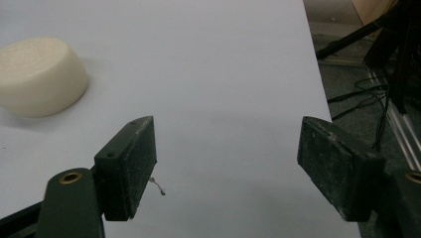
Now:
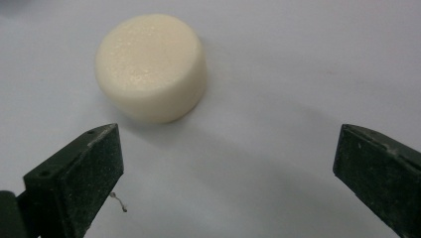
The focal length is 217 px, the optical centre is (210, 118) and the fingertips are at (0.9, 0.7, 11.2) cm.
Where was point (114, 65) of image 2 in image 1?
out of view
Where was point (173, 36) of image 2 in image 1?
[47, 45]
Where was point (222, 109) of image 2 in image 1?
[102, 97]
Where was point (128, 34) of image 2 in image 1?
[10, 49]
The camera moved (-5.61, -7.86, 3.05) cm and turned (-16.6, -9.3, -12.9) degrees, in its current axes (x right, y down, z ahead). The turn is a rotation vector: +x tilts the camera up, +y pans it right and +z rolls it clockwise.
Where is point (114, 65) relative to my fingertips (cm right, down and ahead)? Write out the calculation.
Match in image 1: out of view, so can't triangulate
Depth ≈ 11.8 cm
Right of the camera = (x − centre x) × depth / focal length = (114 − 210) × 11.8 / 217 = -5.2 cm
Down from the camera = (y − centre y) × depth / focal length = (65 − 118) × 11.8 / 217 = -2.9 cm
Offset = (right, down, depth) − fingertips = (-5.2, -2.9, 11.8) − (0.9, 0.7, 11.2) = (-6.1, -3.6, 0.6) cm
Would closing now pinch that exact spot? no
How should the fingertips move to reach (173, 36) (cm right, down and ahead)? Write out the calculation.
Match in image 1: (47, 45)
Lens distortion: small
With the camera's turn undone = (47, 45) rotated by (16.6, 9.3, 12.9) degrees = (102, -58)
Parallax in y = -58 − 36 = -94 px
Pixels from centre = -58 − 118 = -176 px
Depth = (focal length × move down − pixels from centre × move ahead) / parallax = (217 × (-7.86) − (-176) × 3.05) / (-94) = (-1705.62 − (-536.8)) / (-94) = -1168.82 / (-94) = 12.4 cm
Right of the camera = (x − centre x) × depth / focal length = (173 − 210) × 12.4 / 217 = -2.1 cm
Down from the camera = (y − centre y) × depth / focal length = (36 − 118) × 12.4 / 217 = -4.7 cm
Offset = (right, down, depth) − fingertips = (-2.1, -4.7, 12.4) − (0.9, 0.7, 11.2) = (-3.0, -5.4, 1.2) cm
Would closing now pinch that exact spot? no
